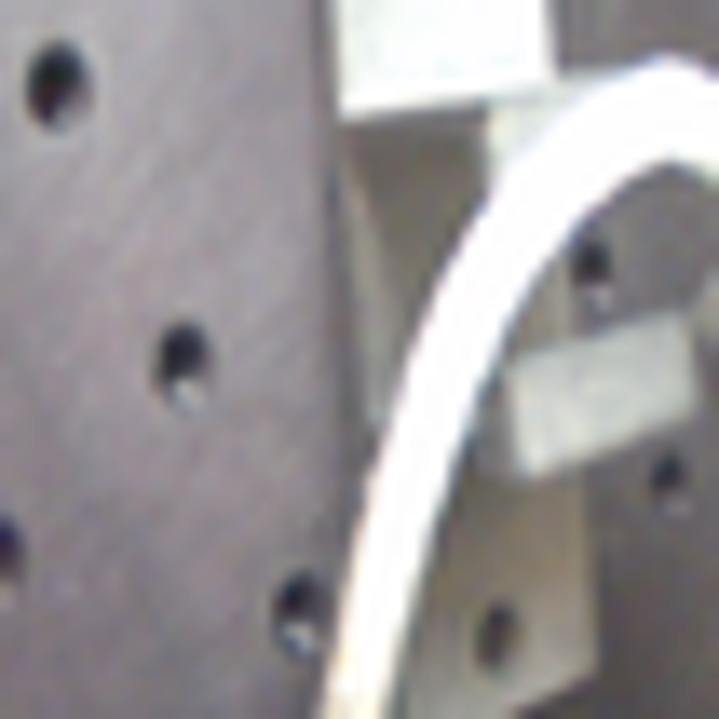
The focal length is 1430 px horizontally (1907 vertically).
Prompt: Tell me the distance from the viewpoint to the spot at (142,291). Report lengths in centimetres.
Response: Looks like 14.3cm.

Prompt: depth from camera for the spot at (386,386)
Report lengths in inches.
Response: Its depth is about 6.1in.

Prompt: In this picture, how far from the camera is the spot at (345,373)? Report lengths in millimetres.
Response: The camera is 156mm from the spot at (345,373).

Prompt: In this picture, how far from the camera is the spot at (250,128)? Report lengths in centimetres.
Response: About 14.8cm from the camera.

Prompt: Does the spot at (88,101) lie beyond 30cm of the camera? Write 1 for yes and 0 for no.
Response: 0

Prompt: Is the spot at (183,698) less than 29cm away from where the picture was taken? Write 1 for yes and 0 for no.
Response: 1

